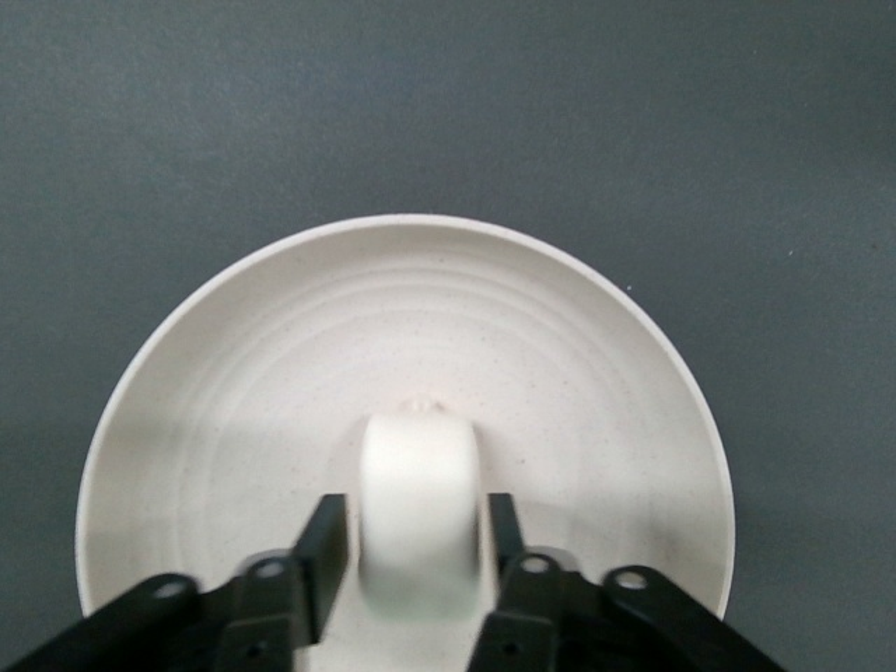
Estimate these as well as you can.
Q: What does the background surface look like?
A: It is a plain, dark grey surface with a few tiny specks.
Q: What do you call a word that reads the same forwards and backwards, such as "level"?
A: It is called a palindrome.
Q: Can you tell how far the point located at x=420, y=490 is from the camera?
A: Around 6 inches
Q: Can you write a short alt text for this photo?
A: Two black gripper jaws sit on either side of a smooth white object over a round, off-white dish.
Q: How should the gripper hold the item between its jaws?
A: Gently, by its two sides
